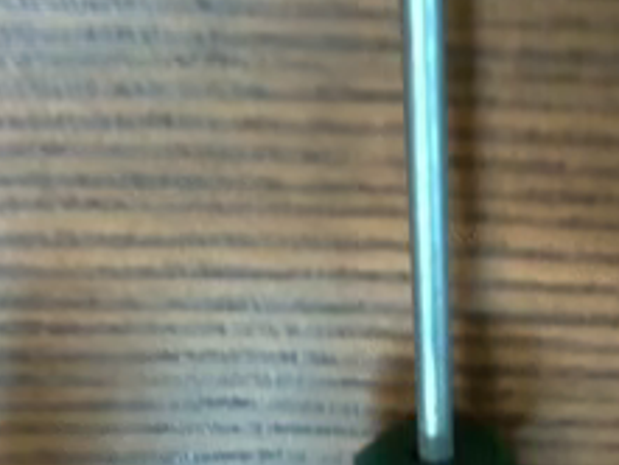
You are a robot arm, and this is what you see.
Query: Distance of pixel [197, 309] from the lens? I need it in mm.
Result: 85 mm
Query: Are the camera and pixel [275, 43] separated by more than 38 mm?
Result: yep
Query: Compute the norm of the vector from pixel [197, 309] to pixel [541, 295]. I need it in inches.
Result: 1.2 in
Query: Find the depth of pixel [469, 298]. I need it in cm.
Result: 8.2 cm
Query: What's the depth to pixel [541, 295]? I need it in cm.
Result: 8.1 cm
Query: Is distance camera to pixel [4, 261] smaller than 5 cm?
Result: nope
